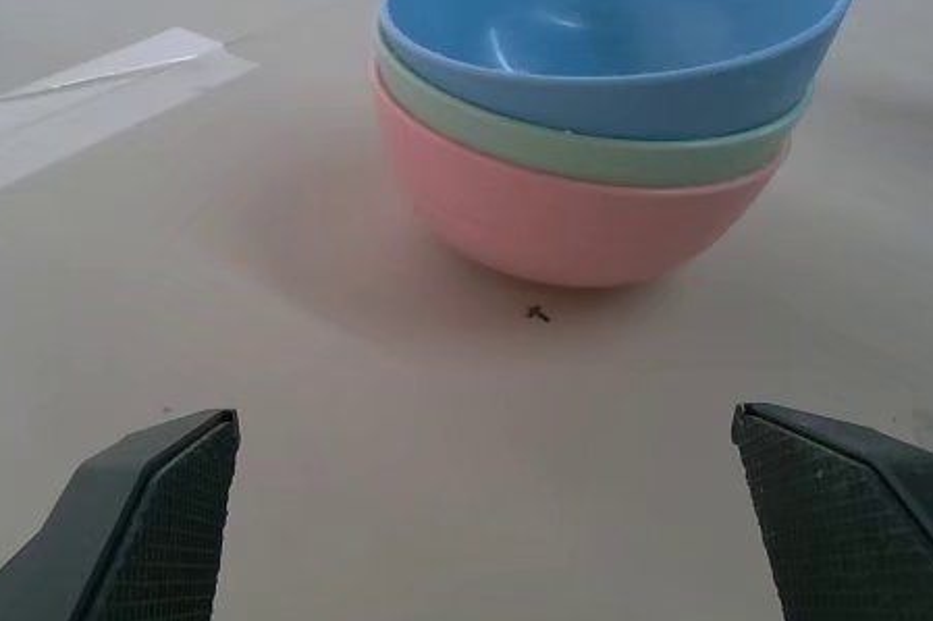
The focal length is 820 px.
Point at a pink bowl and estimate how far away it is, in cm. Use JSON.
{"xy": [535, 225], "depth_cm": 23.4}
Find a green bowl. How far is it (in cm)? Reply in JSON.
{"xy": [582, 156], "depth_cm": 21.2}
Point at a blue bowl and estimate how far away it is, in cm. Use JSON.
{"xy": [655, 25], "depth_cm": 29.4}
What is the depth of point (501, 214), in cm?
23.6
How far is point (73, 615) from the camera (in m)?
0.06
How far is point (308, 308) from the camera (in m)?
0.27
